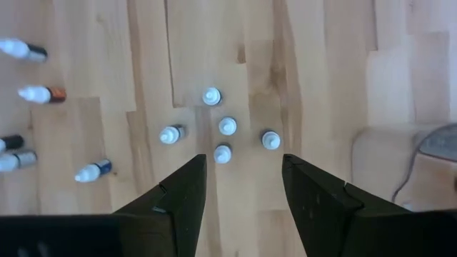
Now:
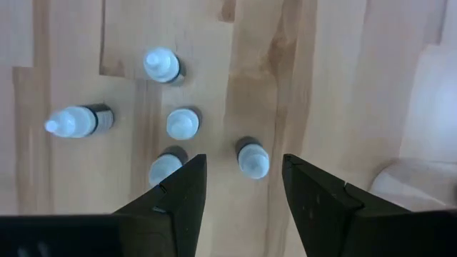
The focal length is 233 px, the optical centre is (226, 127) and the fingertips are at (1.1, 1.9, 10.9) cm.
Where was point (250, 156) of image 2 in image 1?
[268, 137]
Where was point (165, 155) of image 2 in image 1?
[220, 146]
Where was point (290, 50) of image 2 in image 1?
[282, 72]
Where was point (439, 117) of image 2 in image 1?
[390, 96]
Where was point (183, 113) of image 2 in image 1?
[227, 120]
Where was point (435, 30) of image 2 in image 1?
[372, 41]
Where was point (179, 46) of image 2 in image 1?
[216, 82]
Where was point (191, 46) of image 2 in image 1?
[223, 81]
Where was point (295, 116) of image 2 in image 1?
[294, 111]
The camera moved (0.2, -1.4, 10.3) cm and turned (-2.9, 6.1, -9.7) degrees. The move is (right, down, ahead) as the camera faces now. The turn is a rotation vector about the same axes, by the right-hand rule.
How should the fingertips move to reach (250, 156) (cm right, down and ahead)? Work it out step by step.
In image 1: (268, 137)
Lens distortion: small
Corrected for the turn = (268, 137) rotated by (2.9, -6.1, 9.7) degrees = (242, 130)
Shift in y = 130 - 156 = -26 px
Pixels from centre = 130 - 127 = 3 px
Depth = (focal length * move down - pixels from centre * move ahead) / shift = (233 * (-1.4) - 3 * 10.3) / (-26) = (-326.2 - 30.9) / (-26) = -357.1 / (-26) = 13.7 cm
Right of the camera = (x - centre x) * depth / focal length = (250 - 226) * 13.7 / 233 = 1.4 cm
Down from the camera = (y - centre y) * depth / focal length = (156 - 127) * 13.7 / 233 = 1.7 cm
Offset = (right, down, depth) - fingertips = (1.4, 1.7, 13.7) - (1.1, 1.9, 10.9) = (0.3, -0.2, 2.8) cm
Between the fingers? no
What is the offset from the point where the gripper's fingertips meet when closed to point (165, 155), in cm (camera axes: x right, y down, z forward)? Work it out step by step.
In image 1: (220, 146)
Lens distortion: small
Corrected for the turn = (220, 146) rotated by (2.9, -6.1, 9.7) degrees = (193, 131)
Shift in x = 193 - 165 = 28 px
Pixels from centre = 193 - 226 = -33 px
Depth = (focal length * move right - pixels from centre * move ahead) / shift = (233 * 0.2 - (-33) * 10.3) / 28 = (46.6 - (-339.9)) / 28 = 386.5 / 28 = 13.8 cm
Right of the camera = (x - centre x) * depth / focal length = (165 - 226) * 13.8 / 233 = -3.6 cm
Down from the camera = (y - centre y) * depth / focal length = (155 - 127) * 13.8 / 233 = 1.7 cm
Offset = (right, down, depth) - fingertips = (-3.6, 1.7, 13.8) - (1.1, 1.9, 10.9) = (-4.7, -0.2, 2.9) cm
Between the fingers? no
